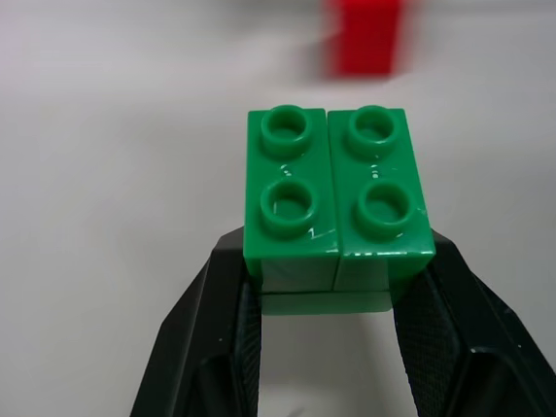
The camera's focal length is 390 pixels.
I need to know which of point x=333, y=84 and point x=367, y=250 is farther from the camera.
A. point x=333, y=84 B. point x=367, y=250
A.
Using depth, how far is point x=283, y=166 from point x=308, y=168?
5 millimeters
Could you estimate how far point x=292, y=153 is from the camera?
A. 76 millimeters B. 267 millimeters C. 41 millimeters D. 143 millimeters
A.
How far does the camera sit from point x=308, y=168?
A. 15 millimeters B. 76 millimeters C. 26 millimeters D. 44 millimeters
B.
